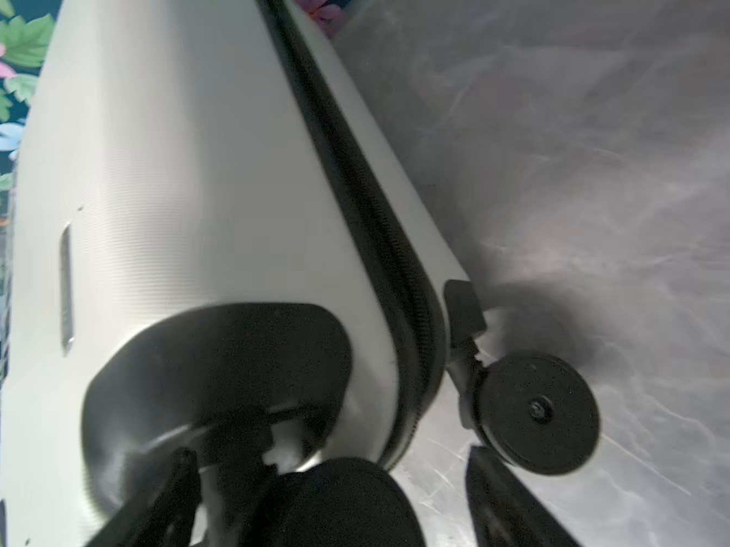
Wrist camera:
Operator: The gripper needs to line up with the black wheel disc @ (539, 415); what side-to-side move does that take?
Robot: 10.8cm right
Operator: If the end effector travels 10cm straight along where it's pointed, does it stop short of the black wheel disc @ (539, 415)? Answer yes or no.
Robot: no
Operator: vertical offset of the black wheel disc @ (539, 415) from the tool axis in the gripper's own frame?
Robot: 6.1cm down
